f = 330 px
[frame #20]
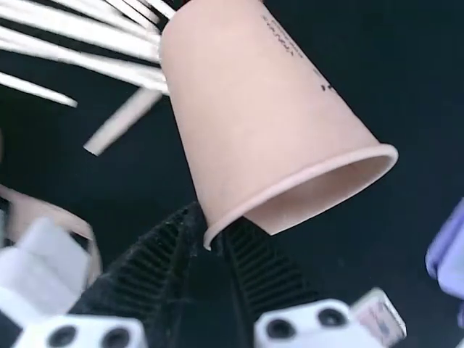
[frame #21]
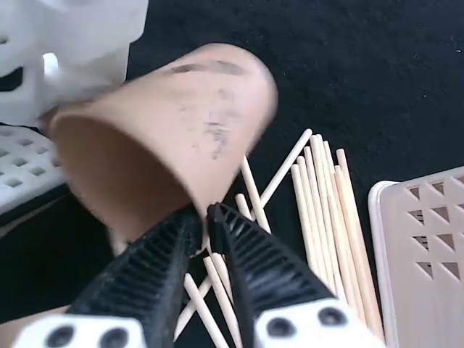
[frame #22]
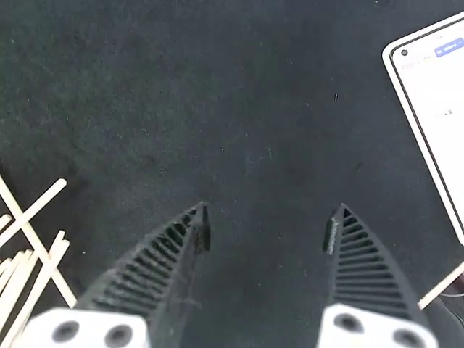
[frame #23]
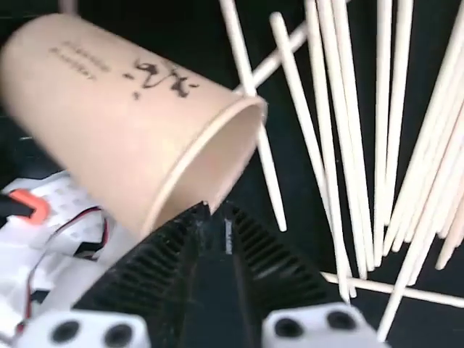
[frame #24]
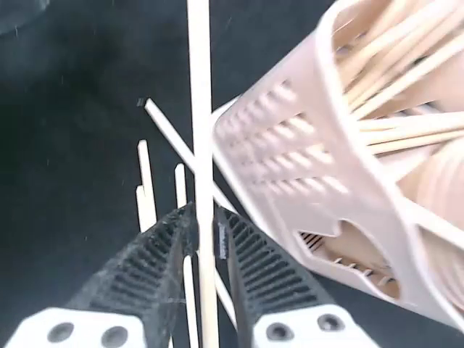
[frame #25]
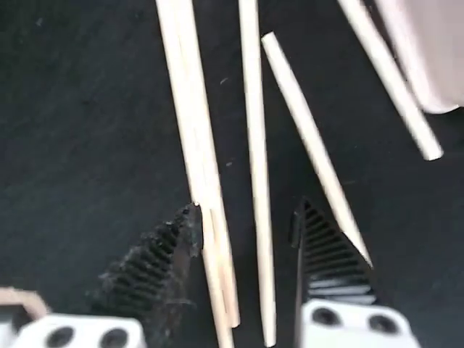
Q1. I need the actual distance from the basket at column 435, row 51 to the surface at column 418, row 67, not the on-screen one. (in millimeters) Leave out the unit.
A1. 8

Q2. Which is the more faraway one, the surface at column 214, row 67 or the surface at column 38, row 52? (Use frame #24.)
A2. surface at column 214, row 67

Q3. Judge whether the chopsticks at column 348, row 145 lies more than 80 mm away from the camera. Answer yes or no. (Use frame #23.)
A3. Yes.

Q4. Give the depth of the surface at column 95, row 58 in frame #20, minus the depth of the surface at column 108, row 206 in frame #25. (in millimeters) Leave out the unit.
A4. 69

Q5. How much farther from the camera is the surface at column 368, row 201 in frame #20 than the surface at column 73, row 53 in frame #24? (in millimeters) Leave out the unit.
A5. 54

